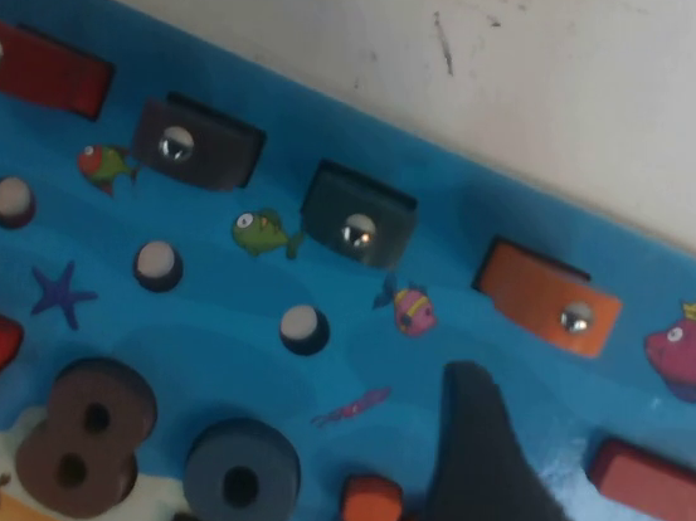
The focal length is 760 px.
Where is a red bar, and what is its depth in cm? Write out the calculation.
Pixel: (655, 491)
Opposite edges: (649, 513), (670, 463)
Apparent size = √((670 - 649)² + (513 - 463)²) = 54 px
True size ≈ 1.4 cm
Distance from the camera = focal length · true size / apparent size = 760 · 1.4 / 54 = 19.7 cm
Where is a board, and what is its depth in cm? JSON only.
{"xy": [222, 326], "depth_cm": 19.3}
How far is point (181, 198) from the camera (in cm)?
18.8
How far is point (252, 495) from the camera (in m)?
0.197
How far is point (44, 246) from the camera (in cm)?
19.2
